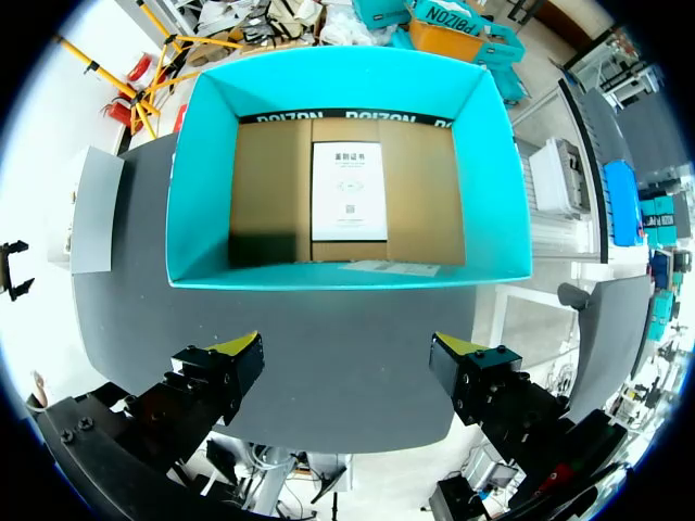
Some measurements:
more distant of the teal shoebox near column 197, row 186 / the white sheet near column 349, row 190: the white sheet
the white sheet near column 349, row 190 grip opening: 4.4 inches
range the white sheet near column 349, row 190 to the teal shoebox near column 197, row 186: 8.8 inches
